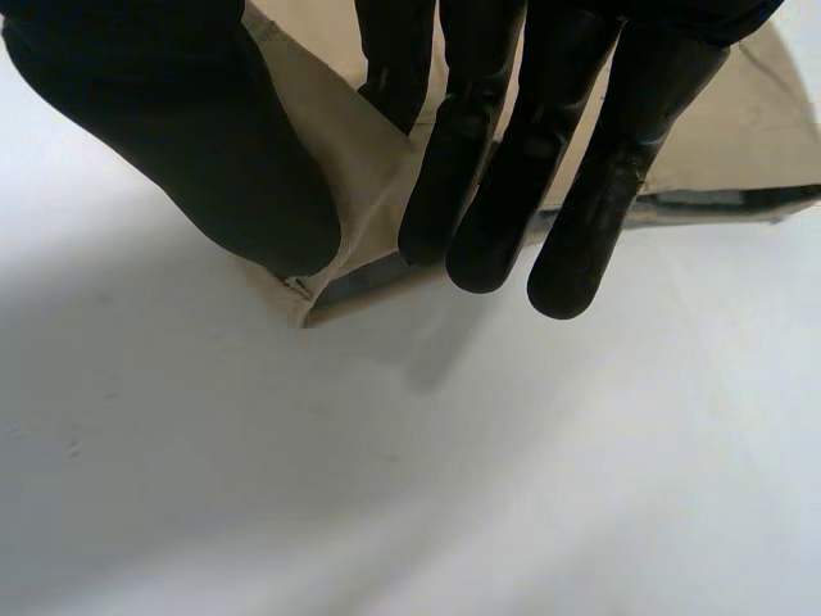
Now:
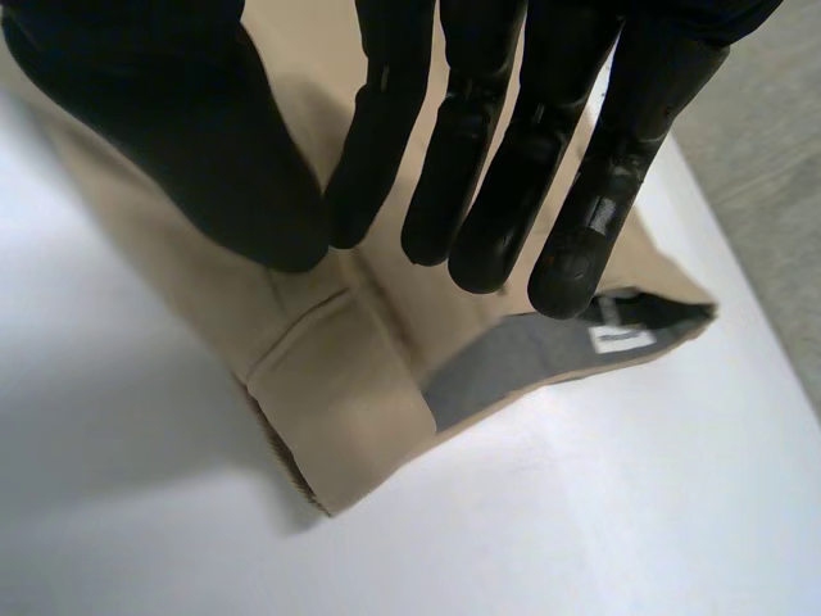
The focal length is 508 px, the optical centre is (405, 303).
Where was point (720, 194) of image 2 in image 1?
out of view
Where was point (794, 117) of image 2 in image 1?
out of view
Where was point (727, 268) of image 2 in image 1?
out of view
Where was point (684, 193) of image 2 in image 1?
out of view
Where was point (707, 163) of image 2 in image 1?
out of view
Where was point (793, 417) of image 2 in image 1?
out of view
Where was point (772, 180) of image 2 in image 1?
out of view
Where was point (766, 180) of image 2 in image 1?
out of view
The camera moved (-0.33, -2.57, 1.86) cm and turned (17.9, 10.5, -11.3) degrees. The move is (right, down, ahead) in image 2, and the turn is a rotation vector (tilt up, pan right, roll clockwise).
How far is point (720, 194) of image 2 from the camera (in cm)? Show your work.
Same point in image 1: out of view, so can't triangulate
Estimated depth ~ 68.0 cm
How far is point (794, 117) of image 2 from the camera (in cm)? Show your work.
Same point in image 1: out of view, so can't triangulate
Estimated depth ~ 62.1 cm
